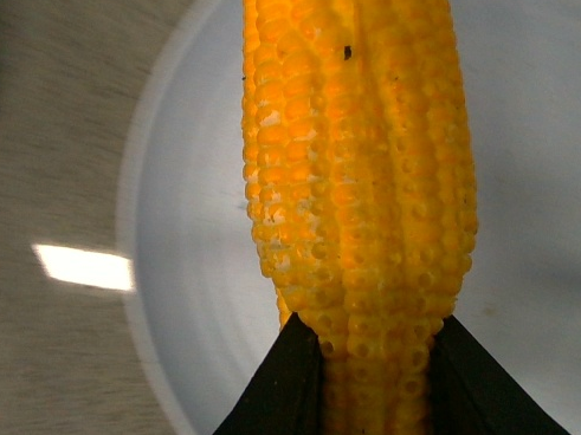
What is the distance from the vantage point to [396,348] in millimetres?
79

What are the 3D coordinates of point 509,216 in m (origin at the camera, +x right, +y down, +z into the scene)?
(0.069, 0.000, 0.144)

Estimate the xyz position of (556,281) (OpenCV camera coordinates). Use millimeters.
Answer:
(81, 20, 140)

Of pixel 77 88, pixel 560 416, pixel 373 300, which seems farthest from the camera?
pixel 77 88

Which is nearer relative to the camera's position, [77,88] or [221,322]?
[221,322]

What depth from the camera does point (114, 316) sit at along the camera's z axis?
206 millimetres

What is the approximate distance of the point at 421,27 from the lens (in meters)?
0.085

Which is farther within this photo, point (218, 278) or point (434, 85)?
point (218, 278)

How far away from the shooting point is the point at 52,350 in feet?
0.724

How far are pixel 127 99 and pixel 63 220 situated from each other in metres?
0.062

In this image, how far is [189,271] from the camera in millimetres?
170

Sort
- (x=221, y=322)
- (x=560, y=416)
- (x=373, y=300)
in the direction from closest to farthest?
(x=373, y=300), (x=560, y=416), (x=221, y=322)

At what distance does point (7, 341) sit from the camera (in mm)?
230

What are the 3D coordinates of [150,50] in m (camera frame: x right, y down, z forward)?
(-0.057, -0.068, 0.192)

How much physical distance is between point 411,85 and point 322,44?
0.057 feet

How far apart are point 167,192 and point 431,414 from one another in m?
0.112

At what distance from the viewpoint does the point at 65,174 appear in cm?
21.0

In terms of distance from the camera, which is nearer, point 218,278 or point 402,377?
point 402,377

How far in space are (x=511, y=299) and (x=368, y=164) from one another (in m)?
0.093

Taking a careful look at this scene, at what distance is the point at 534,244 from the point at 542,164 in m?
0.025

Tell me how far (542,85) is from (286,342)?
0.115m

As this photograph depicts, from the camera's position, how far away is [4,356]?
0.231 meters

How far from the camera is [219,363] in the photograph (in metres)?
0.171
